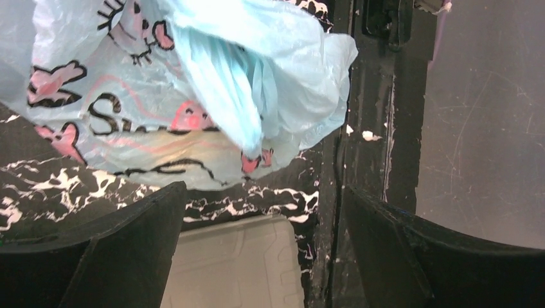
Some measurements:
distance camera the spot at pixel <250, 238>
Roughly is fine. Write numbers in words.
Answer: eleven inches
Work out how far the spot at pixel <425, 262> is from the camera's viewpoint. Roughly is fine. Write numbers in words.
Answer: three inches
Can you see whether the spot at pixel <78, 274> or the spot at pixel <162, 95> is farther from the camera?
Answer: the spot at pixel <162, 95>
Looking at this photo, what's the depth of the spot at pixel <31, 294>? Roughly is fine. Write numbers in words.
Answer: two inches
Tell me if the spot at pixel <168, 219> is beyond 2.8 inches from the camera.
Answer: yes
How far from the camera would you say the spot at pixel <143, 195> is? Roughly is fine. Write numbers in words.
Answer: eleven inches
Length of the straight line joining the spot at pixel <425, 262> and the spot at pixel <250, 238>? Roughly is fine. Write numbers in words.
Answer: nine inches
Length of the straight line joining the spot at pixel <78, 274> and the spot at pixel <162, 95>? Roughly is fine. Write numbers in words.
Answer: six inches
